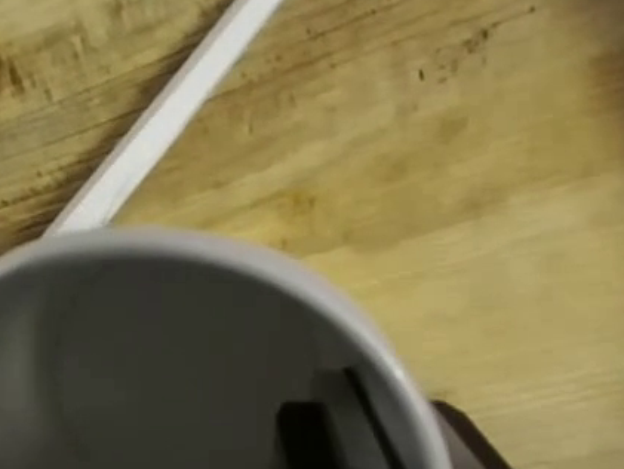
Seen from the camera, pixel x=563, y=437 lies at a depth of 21.8 cm.
The depth of pixel x=21, y=150 is 22.6 cm.
The camera's distance to pixel x=535, y=333 comes out to 21.8 cm.
Pixel x=614, y=376 sits 21.5 cm from the camera.
Pixel x=249, y=60 lies at roughly 22.1 cm from the camera.
